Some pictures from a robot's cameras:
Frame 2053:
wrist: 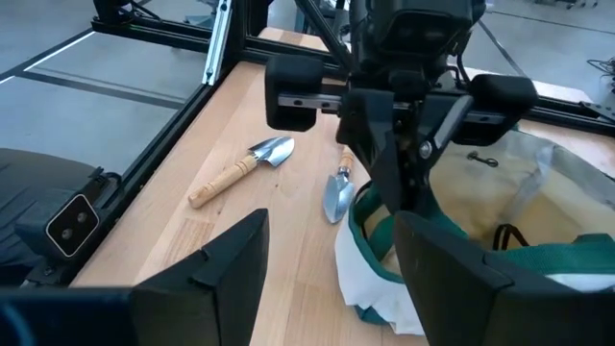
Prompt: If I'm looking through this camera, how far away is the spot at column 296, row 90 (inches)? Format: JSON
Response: {"estimate_in": 8.9}

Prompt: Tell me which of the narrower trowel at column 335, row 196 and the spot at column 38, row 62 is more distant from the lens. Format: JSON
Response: {"estimate": "spot at column 38, row 62"}

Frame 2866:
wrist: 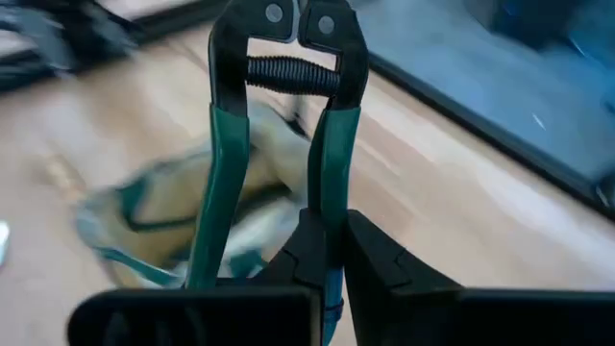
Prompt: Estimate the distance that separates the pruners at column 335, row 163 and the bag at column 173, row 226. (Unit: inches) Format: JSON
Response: {"estimate_in": 11.4}

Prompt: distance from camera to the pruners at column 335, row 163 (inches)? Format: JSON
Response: {"estimate_in": 4.0}

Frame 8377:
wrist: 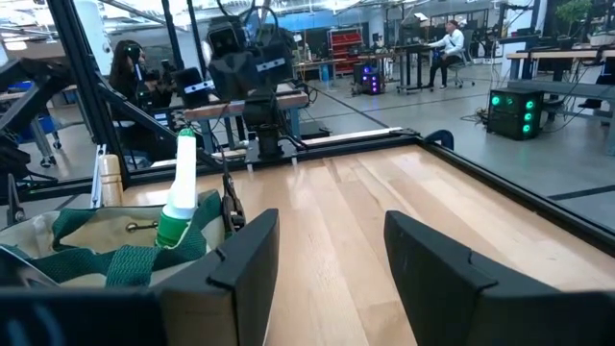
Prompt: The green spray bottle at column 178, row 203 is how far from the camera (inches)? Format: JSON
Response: {"estimate_in": 8.8}

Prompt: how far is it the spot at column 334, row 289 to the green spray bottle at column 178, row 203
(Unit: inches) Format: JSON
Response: {"estimate_in": 7.9}

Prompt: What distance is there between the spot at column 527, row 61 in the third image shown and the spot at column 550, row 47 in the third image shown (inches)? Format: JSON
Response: {"estimate_in": 11.2}

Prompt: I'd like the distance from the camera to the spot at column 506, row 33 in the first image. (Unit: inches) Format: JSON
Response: {"estimate_in": 139.8}

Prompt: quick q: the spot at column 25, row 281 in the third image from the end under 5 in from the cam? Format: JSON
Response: {"estimate": false}

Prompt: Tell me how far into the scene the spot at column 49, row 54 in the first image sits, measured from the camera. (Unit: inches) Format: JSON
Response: {"estimate_in": 80.7}

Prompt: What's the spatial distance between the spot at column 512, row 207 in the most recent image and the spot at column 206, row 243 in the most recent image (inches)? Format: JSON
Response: {"estimate_in": 17.3}

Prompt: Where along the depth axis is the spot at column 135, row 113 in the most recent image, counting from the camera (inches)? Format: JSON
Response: {"estimate_in": 26.5}

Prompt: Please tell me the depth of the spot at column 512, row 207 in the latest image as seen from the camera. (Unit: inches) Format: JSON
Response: {"estimate_in": 17.8}

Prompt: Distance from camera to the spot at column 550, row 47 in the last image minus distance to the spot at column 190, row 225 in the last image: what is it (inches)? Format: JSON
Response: {"estimate_in": 114.5}

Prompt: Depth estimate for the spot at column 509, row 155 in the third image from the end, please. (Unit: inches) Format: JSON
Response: {"estimate_in": 10.6}

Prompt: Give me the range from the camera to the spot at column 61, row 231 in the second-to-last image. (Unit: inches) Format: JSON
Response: {"estimate_in": 13.6}

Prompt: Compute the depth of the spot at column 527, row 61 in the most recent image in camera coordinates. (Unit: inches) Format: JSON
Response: {"estimate_in": 133.6}

